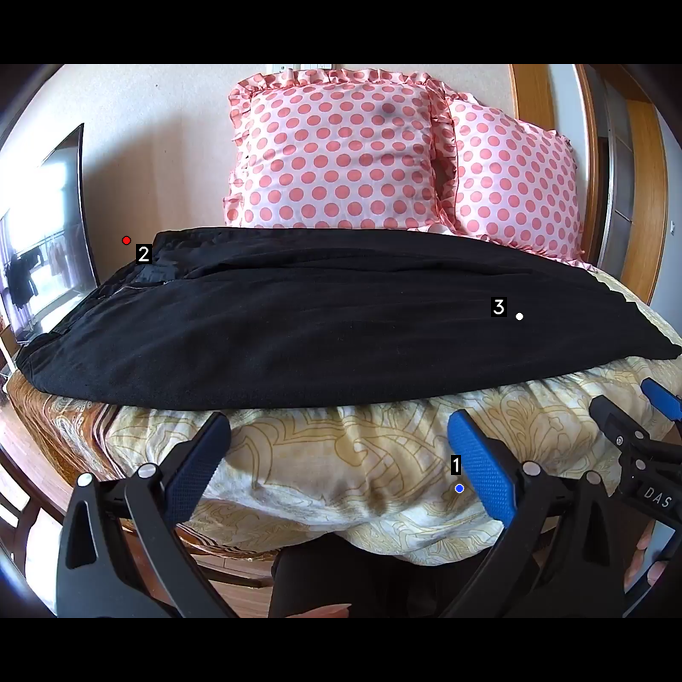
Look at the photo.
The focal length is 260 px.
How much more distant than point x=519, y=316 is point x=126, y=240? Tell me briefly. 407 millimetres more distance.
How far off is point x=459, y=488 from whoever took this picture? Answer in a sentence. It's about 96 millimetres away.
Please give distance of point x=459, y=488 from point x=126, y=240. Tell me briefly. About 1009 millimetres, straight-line.
